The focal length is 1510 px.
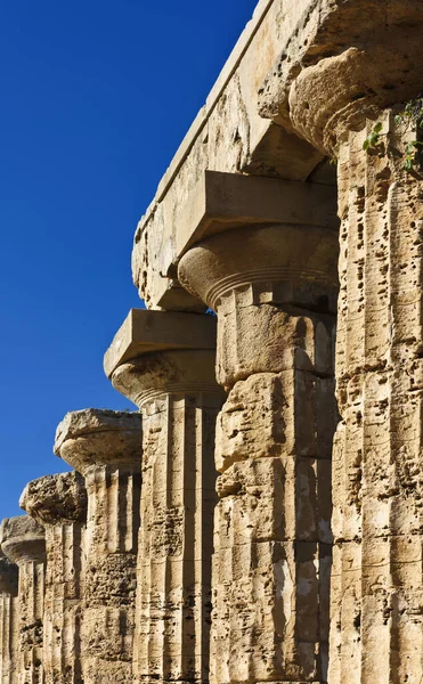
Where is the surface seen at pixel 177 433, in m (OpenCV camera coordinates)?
(-0.37, 1.00, 16.48)

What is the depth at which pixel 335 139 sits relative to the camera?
10641 mm

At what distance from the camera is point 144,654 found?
16.1 metres

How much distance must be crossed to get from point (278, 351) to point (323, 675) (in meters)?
2.81

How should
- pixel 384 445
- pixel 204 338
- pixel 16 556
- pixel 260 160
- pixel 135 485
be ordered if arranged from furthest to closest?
pixel 16 556 → pixel 135 485 → pixel 204 338 → pixel 260 160 → pixel 384 445

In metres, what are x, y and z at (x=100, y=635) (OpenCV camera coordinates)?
(-1.44, 3.81, 19.59)

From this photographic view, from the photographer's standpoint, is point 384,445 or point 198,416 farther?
point 198,416

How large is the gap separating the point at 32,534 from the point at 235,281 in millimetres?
13868

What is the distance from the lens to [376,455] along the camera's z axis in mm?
9281

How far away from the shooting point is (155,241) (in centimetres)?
1596

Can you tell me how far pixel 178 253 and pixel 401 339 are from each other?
495 cm

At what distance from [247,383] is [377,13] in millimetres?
4183

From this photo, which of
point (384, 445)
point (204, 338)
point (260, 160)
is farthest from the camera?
point (204, 338)

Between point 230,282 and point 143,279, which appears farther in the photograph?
point 143,279

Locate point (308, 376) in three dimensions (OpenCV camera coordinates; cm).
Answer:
(84, 30, 1312)

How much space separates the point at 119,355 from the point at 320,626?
4.78 meters

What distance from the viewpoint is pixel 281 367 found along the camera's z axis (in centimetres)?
1316

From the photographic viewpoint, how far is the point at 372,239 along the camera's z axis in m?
9.78

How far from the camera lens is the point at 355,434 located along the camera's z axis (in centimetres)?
955

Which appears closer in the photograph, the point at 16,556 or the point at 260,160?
the point at 260,160

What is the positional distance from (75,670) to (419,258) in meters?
14.4

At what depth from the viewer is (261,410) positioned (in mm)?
13070

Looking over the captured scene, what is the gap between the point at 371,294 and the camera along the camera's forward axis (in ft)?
31.8
